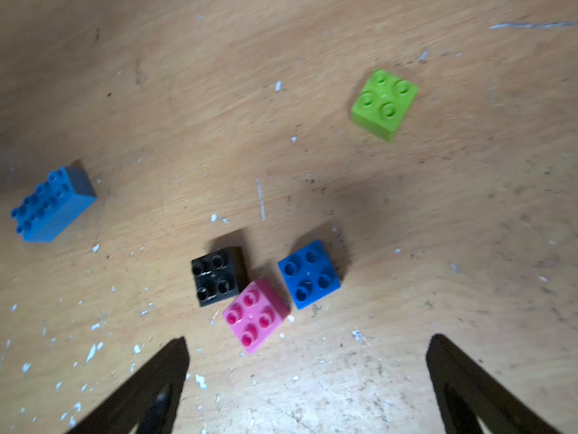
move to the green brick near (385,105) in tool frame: 2.1 inches right; 2.8 inches up; 4.2 inches forward
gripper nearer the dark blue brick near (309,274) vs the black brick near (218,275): the dark blue brick
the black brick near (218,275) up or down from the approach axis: down
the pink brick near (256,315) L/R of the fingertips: left
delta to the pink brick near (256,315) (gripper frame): 1.2 inches left; 1.7 inches down; 2.2 inches forward
